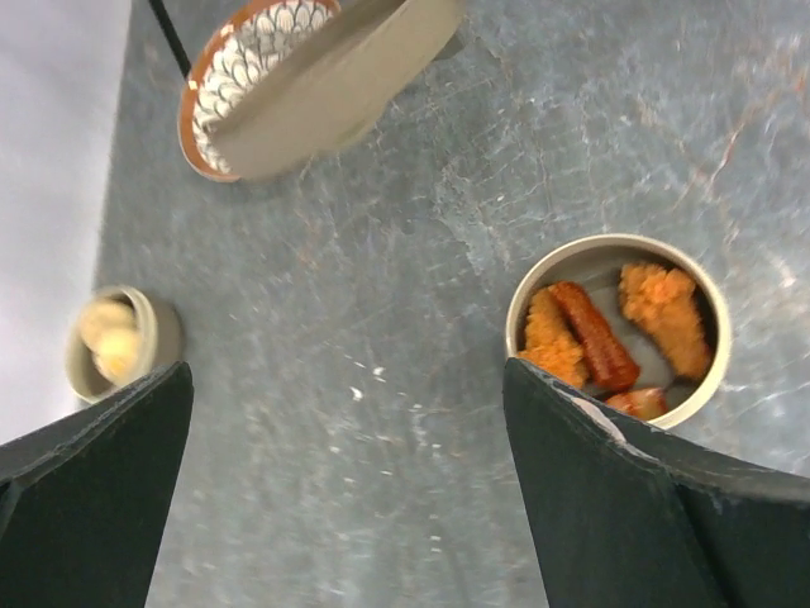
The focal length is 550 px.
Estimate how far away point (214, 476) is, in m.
0.478
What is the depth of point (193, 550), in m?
0.470
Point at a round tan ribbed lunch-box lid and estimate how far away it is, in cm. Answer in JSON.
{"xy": [309, 110], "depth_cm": 17.7}
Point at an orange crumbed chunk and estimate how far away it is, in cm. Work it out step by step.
Location: (658, 309)
Endpoints: (650, 264), (676, 373)
Size in the image = sqrt((676 - 650)^2 + (373 - 264)^2) = 112 px
Actual size ≈ 6.3 cm
Depth = focal length * actual size / size in the image = 550 * 6.3 / 112 = 30.9 cm
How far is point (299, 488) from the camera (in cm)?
43.2
